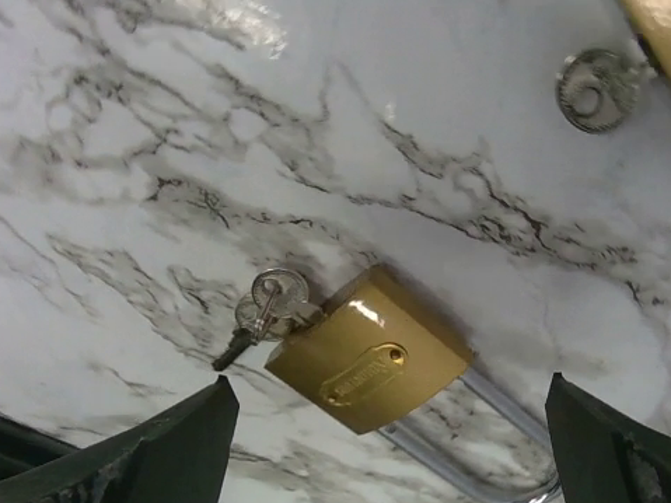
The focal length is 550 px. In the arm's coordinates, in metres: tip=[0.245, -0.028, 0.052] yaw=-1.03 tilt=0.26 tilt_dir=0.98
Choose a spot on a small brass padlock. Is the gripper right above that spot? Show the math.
Small brass padlock: pixel (381, 353)
Spot straight below the gripper: (401, 332)
Gap right in the image ~ -0.007 m
Gap up in the image ~ -0.008 m
Image right, in the arm's axes = (cos(yaw), sin(yaw)) = (cos(-1.03), sin(-1.03)) = (0.515, -0.857)
Image up, in the arm's axes = (-sin(yaw), cos(yaw)) = (0.857, 0.515)
Move = gap right * image right + gap up * image up = -0.007 * (0.515, -0.857) + (-0.008) * (0.857, 0.515) = (-0.010, 0.002) m
Target = tip + move = (0.245, -0.028) + (-0.010, 0.002) = (0.235, -0.026) m
Distance to move = sqrt((-0.010)**2 + 0.002**2) = 0.010 m
Lined up (within 0.02 m)? 0.010 < 0.02, so yes
